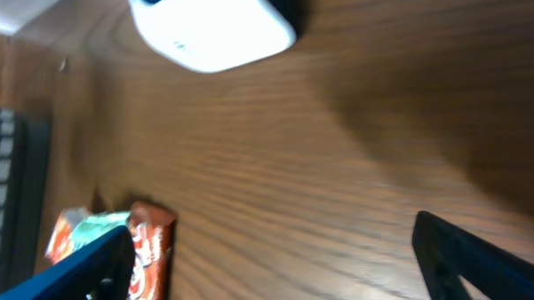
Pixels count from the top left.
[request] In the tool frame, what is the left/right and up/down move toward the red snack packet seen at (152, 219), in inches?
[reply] left 3.7 in, then down 3.5 in
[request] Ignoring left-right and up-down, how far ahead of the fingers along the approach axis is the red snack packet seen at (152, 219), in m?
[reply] approximately 0.116 m
